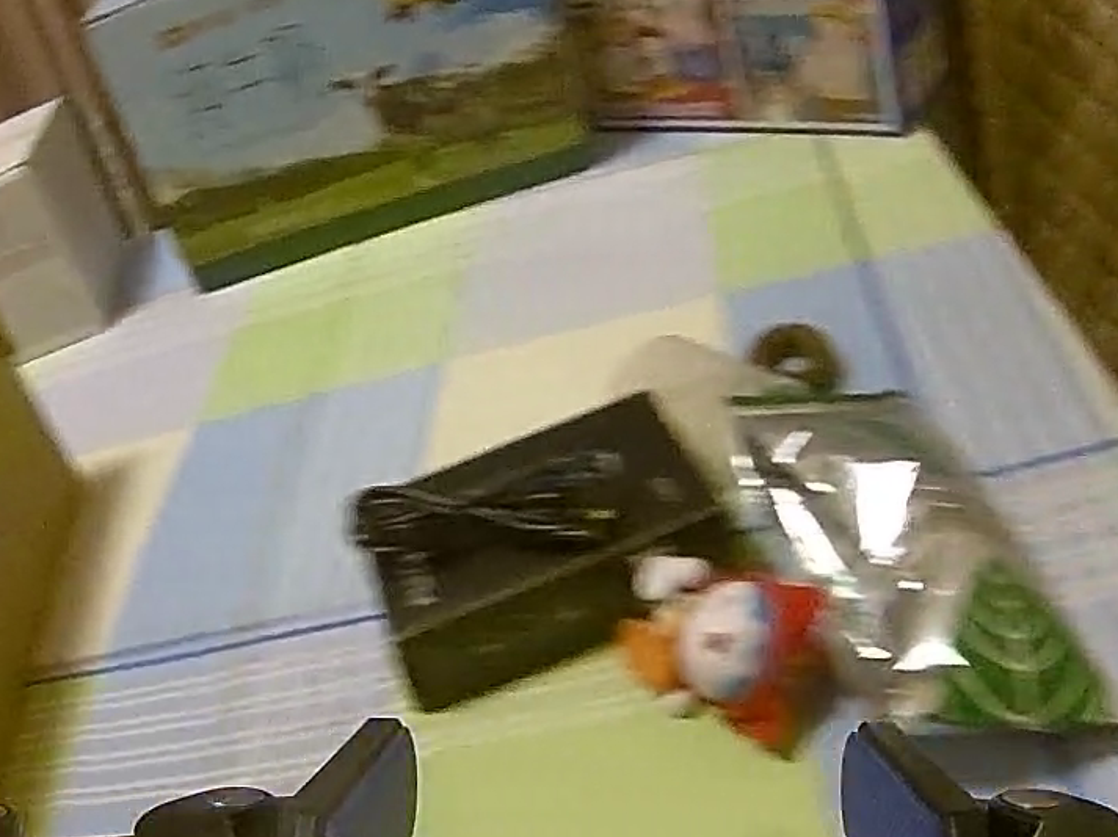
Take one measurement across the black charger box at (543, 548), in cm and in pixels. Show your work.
Actual size ≈ 12.4 cm
Opposite edges: (386, 612), (705, 483)
Size in the image = √((705 - 386)² + (612 - 483)²) = 344 px
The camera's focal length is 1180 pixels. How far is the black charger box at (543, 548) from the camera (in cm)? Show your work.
Distance from the camera = focal length × actual size / size in the image = 1180 × 12.4 / 344 = 42.5 cm
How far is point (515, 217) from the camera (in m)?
0.716
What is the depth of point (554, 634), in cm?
42.1
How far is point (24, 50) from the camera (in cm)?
151.2
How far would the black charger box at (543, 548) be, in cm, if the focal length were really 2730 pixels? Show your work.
Distance from the camera = focal length × actual size / size in the image = 2730 × 12.4 / 344 = 98.4 cm
